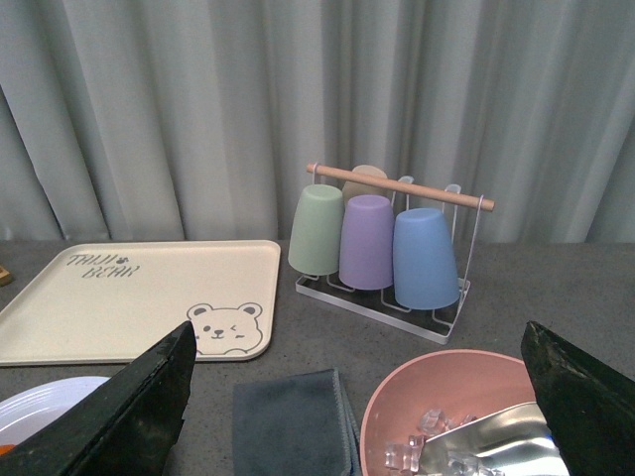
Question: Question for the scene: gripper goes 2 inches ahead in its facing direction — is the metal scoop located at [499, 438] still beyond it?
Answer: Yes

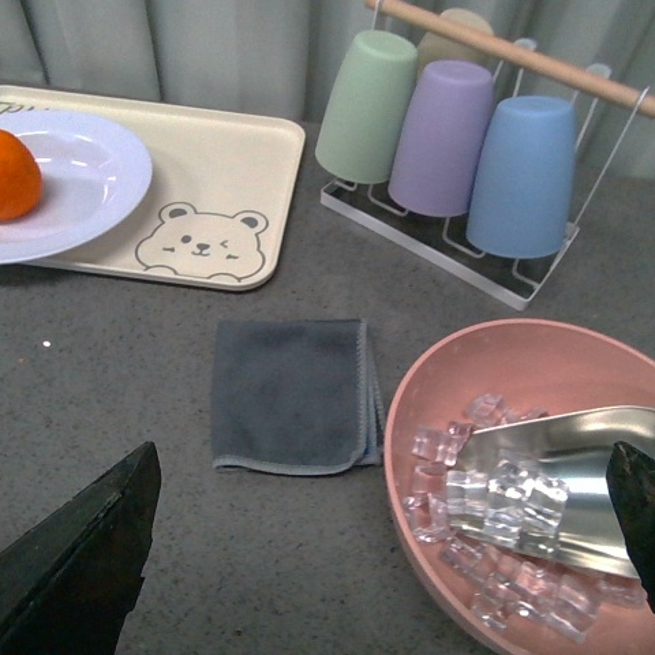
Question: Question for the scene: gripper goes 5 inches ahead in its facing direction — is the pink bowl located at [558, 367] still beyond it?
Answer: Yes

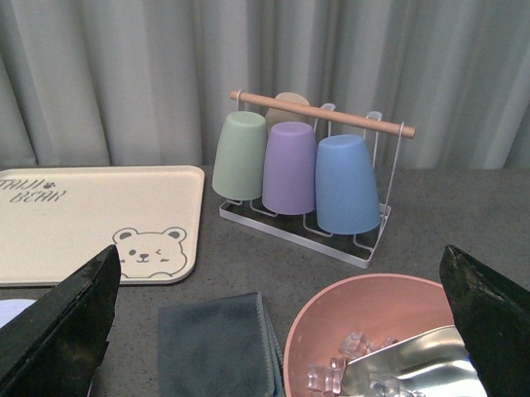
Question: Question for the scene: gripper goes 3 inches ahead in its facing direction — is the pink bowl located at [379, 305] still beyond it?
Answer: Yes

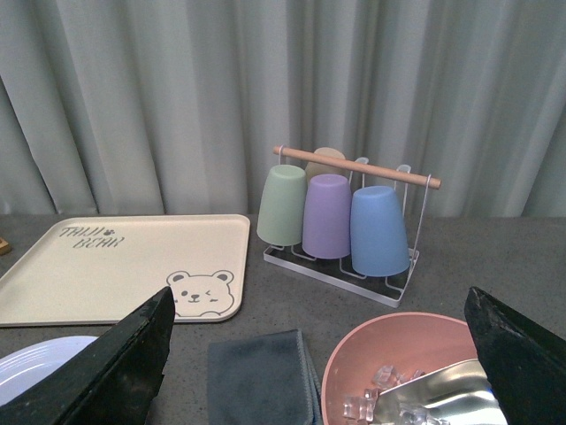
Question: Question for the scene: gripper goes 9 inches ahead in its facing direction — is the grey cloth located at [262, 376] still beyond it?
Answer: No

